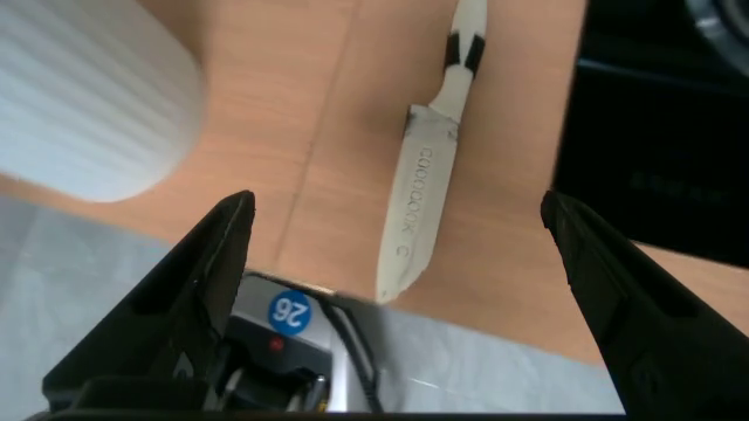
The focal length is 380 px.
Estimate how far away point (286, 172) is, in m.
0.297
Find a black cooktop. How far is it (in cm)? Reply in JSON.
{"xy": [653, 159], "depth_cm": 27.3}
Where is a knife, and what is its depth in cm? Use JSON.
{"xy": [433, 122], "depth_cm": 28.7}
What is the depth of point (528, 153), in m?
0.283
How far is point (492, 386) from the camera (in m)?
0.973
